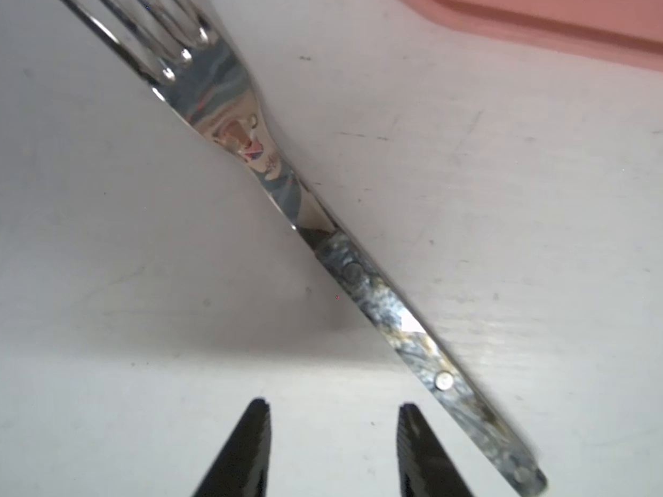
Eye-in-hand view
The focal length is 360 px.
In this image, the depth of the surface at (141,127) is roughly 10.7 centimeters.
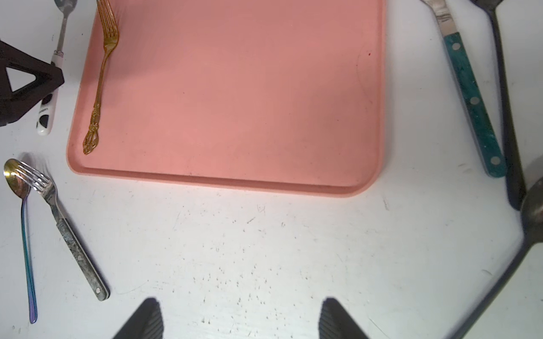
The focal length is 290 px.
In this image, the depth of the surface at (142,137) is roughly 33.6 centimeters.
